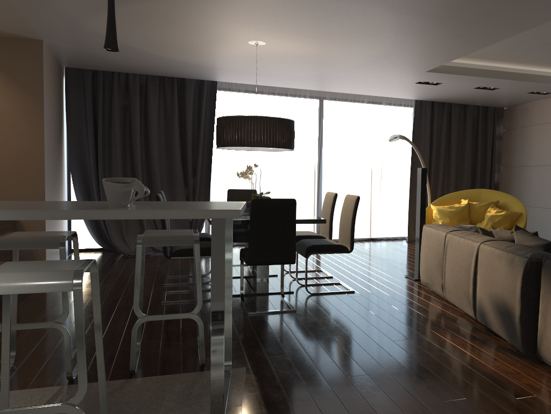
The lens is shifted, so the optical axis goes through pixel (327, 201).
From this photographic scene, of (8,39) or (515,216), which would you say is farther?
(515,216)

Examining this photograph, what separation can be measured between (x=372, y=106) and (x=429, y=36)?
159 inches

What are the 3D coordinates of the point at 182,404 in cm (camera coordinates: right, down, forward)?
(-73, 101, 238)

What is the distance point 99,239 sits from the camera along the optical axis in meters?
6.70

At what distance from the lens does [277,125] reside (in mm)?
4591

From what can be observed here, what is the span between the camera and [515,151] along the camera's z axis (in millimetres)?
8648

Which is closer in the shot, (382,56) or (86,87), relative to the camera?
(382,56)

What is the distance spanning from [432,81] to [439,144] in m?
2.24

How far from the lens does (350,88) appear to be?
7234mm

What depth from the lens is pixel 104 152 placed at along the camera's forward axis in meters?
6.62

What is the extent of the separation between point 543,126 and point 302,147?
4.03 metres

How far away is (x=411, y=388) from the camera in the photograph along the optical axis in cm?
261

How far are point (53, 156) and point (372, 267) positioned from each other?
13.2 ft

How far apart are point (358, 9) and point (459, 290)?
8.11 feet

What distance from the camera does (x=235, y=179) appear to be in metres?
7.58

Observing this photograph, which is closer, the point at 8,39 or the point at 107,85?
the point at 8,39

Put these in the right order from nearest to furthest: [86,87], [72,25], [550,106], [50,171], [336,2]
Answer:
[336,2]
[72,25]
[50,171]
[86,87]
[550,106]

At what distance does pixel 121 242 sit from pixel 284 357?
4.42m

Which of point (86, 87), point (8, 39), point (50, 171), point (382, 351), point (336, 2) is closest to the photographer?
point (382, 351)

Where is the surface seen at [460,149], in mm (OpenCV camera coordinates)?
(2503, -987, 8883)

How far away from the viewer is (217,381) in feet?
7.07

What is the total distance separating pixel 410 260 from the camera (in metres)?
6.66

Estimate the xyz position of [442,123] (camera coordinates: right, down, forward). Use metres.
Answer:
(2.09, -1.43, 8.60)
